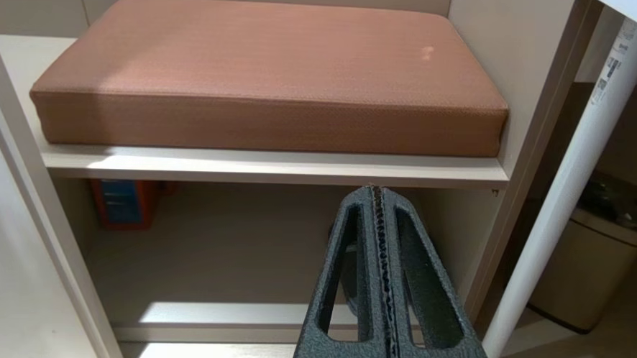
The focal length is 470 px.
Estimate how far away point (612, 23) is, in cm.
53.8
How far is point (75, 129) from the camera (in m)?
0.668
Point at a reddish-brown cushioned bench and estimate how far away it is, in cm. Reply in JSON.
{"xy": [271, 75], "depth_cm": 68.9}
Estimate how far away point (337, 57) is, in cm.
75.6
